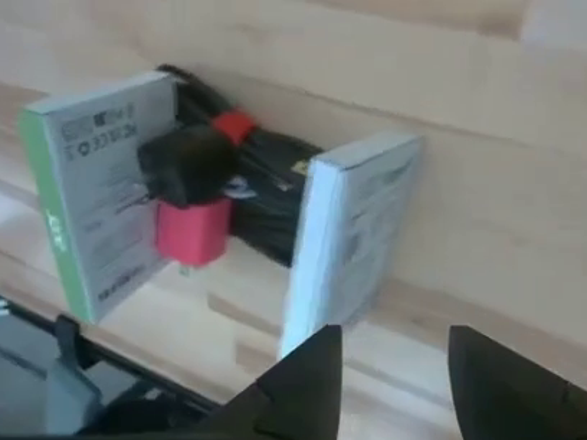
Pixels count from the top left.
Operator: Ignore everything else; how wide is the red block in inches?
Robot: 1.6 inches
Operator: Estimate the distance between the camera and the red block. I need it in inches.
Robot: 10.4 inches
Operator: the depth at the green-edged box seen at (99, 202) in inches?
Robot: 9.0 inches
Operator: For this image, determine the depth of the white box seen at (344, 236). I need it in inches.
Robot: 7.8 inches
